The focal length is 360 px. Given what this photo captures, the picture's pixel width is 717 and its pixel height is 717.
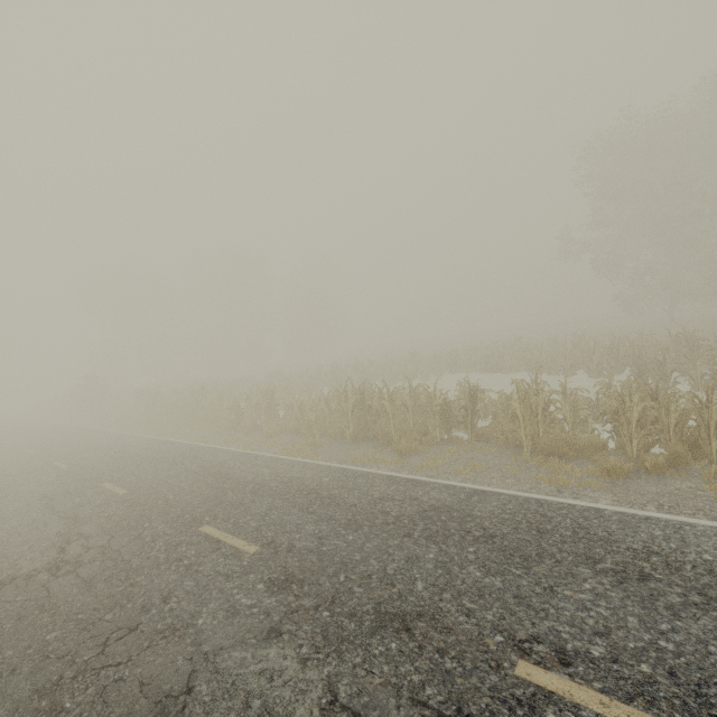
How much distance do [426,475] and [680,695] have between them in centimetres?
562

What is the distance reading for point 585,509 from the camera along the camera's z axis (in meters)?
5.89

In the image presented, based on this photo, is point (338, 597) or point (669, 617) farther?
point (338, 597)

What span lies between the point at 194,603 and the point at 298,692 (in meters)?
2.23

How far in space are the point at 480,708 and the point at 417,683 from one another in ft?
1.87

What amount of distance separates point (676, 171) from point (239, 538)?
34.2 m

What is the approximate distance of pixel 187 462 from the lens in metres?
11.7

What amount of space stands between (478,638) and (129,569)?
556 cm

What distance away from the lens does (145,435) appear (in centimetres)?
1773

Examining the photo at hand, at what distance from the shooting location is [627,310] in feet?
108

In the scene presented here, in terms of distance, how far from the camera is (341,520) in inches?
256

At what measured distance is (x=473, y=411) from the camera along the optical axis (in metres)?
10.5

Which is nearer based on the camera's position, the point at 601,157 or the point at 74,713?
the point at 74,713

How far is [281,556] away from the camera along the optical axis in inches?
223

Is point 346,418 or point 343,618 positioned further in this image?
point 346,418

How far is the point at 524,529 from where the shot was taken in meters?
5.50

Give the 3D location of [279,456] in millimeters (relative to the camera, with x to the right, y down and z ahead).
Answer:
(-2454, 3046, 11141)

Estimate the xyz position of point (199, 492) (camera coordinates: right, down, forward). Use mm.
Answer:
(-3918, 3308, 8859)

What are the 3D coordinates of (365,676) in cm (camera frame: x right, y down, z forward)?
(7, 309, 349)

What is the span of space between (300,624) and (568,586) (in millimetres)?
3192

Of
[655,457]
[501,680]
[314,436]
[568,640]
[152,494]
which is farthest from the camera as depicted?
[314,436]

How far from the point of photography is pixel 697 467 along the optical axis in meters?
7.00

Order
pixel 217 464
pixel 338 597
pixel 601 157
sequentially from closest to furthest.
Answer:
pixel 338 597 < pixel 217 464 < pixel 601 157
